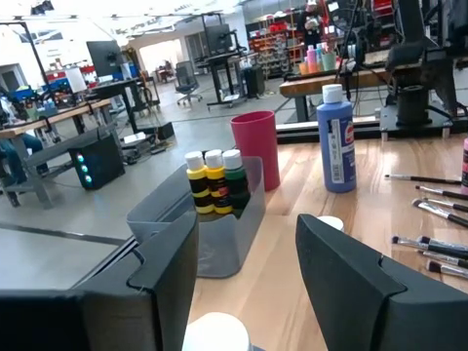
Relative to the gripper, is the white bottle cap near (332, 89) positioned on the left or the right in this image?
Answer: Right.
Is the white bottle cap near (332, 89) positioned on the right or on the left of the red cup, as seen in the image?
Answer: Right.
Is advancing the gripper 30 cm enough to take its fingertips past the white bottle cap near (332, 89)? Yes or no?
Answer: No.
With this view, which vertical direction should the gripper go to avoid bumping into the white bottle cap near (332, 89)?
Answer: Down.
